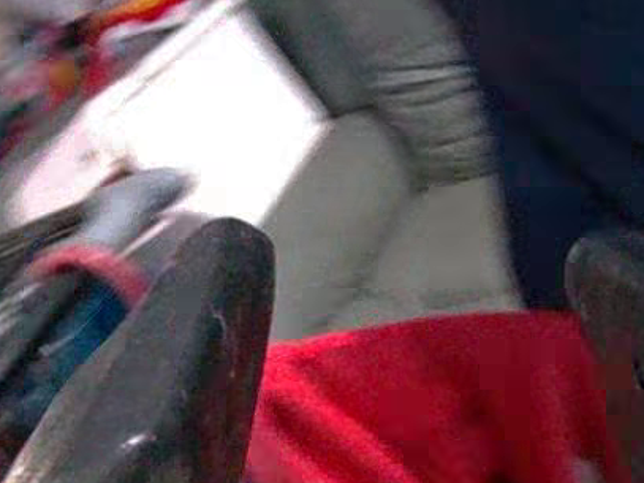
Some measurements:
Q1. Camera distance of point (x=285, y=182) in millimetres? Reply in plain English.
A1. That's 958 millimetres.

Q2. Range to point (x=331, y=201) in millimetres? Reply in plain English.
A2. Close to 909 millimetres.

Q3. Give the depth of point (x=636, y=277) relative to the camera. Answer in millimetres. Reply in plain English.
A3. Maybe 76 millimetres.

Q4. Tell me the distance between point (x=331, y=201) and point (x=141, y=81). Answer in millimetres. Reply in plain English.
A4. Close to 298 millimetres.

